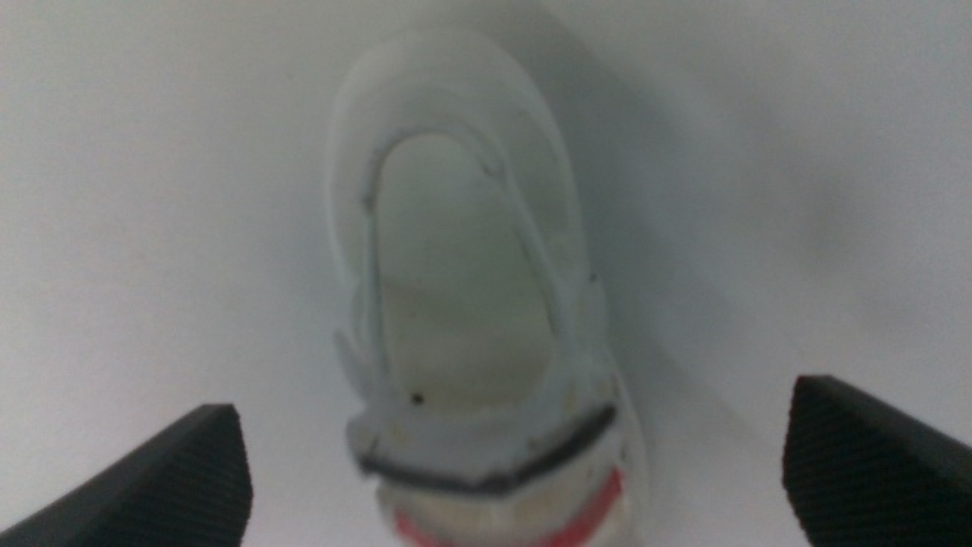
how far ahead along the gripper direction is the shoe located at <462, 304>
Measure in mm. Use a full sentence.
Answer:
Depth-wise, along the approach, the shoe located at <462, 304> lies in front of the fingers by 38 mm.
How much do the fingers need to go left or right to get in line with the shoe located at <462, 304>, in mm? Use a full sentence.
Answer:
Relative to the jaws, the side-to-side position of the shoe located at <462, 304> is 10 mm left.
